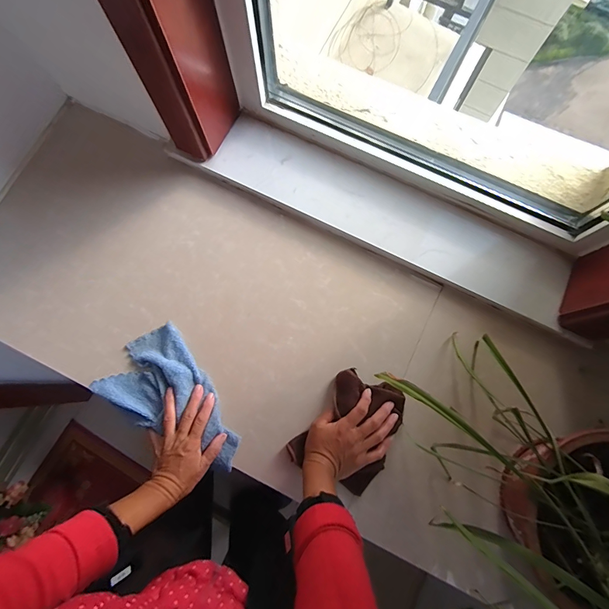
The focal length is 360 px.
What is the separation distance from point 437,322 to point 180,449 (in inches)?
18.34

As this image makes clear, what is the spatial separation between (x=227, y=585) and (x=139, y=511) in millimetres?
148

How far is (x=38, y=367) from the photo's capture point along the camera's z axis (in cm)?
90.2

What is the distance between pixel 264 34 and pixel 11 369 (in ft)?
2.934

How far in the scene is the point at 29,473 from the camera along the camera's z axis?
4.087 feet

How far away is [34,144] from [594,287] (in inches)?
39.94

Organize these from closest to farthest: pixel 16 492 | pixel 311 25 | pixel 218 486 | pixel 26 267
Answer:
pixel 26 267, pixel 16 492, pixel 218 486, pixel 311 25

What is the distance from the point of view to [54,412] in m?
1.260

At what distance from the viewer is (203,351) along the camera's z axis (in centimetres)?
61.2

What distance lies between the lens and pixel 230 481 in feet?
3.897

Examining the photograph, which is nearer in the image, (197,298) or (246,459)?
(246,459)

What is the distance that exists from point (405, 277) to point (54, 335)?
0.632m

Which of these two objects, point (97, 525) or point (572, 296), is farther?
point (572, 296)

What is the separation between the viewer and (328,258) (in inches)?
25.56

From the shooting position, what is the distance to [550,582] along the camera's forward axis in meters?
0.410

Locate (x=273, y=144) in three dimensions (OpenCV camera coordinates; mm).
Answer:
(-59, -303, 672)

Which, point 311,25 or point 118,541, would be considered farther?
point 311,25

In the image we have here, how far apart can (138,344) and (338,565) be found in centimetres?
45.7

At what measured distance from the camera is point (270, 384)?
1.980 ft

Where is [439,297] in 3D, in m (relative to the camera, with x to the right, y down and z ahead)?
(0.235, -0.012, 0.622)

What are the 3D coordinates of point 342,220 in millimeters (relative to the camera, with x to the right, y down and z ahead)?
(68, -153, 645)

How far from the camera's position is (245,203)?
672 millimetres

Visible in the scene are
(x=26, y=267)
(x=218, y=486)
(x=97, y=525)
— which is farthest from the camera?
(x=218, y=486)
